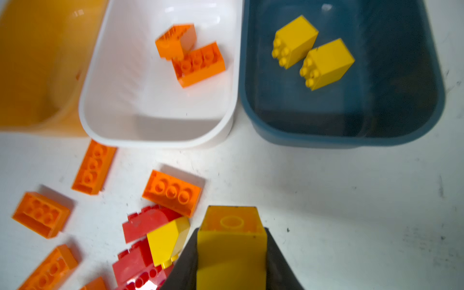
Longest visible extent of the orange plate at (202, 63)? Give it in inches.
2.5
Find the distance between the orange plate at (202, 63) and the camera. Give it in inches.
8.3
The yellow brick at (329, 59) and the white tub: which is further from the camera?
white tub
